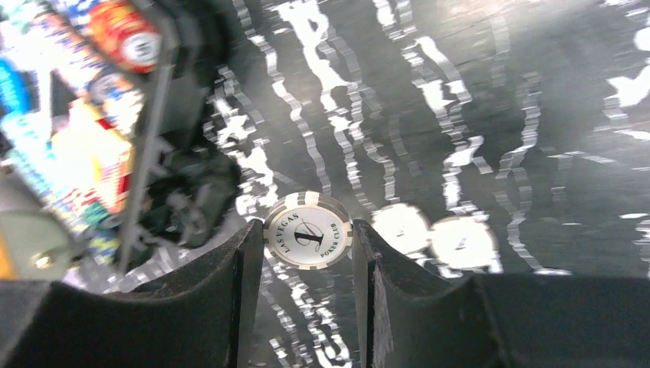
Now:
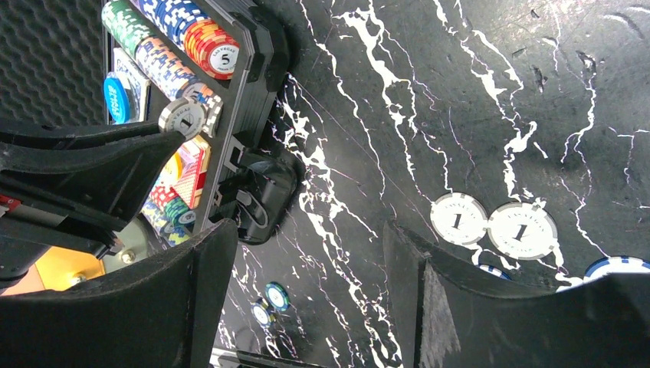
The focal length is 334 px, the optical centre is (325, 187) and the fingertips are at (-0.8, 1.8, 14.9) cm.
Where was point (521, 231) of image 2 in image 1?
[461, 243]
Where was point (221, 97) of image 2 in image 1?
[143, 92]
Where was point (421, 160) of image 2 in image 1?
[368, 168]
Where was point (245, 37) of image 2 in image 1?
[166, 26]
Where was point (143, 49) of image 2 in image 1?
[39, 27]
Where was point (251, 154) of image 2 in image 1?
[182, 156]
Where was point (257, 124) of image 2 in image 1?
[187, 123]
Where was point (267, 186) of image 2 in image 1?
[202, 190]
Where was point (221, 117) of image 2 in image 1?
[145, 115]
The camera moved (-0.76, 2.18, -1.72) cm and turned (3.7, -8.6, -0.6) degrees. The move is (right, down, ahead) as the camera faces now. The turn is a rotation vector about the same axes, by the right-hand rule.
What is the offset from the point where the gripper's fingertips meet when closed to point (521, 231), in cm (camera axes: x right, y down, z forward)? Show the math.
Match in image 1: (461, 243)
Lens distortion: small
With the camera's turn undone = (461, 243) rotated by (-3.7, 8.6, 0.6) degrees = (525, 273)
Disparity in y = 273 - 231 = 42 px
Pixels from centre = 273 - 187 = 86 px
Depth = (focal length * move down - pixels from centre * move ahead) / disparity = (334 * 2.18 - 86 * (-1.72)) / 42 = (728.12 - (-147.92)) / 42 = 876.04 / 42 = 20.9 cm
Right of the camera = (x - centre x) * depth / focal length = (521 - 325) * 20.9 / 334 = 12.3 cm
Down from the camera = (y - centre y) * depth / focal length = (231 - 187) * 20.9 / 334 = 2.8 cm
Offset = (right, down, depth) - fingertips = (12.3, 2.8, 20.9) - (-0.8, 1.8, 14.9) = (13.1, 1.0, 6.0) cm
Would closing now pinch that exact spot? no
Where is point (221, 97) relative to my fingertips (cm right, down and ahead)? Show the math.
Match in image 1: (143, 92)
Lens distortion: small
With the camera's turn undone = (143, 92) rotated by (-3.7, 8.6, 0.6) degrees = (207, 119)
Disparity in y = 119 - 97 = 22 px
Pixels from centre = 119 - 187 = -68 px
Depth = (focal length * move down - pixels from centre * move ahead) / disparity = (334 * 2.18 - (-68) * (-1.72)) / 22 = (728.12 - 116.96) / 22 = 611.16 / 22 = 27.8 cm
Right of the camera = (x - centre x) * depth / focal length = (221 - 325) * 27.8 / 334 = -8.7 cm
Down from the camera = (y - centre y) * depth / focal length = (97 - 187) * 27.8 / 334 = -7.5 cm
Offset = (right, down, depth) - fingertips = (-8.7, -7.5, 27.8) - (-0.8, 1.8, 14.9) = (-7.9, -9.3, 12.9) cm
Would closing now pinch that exact spot? no
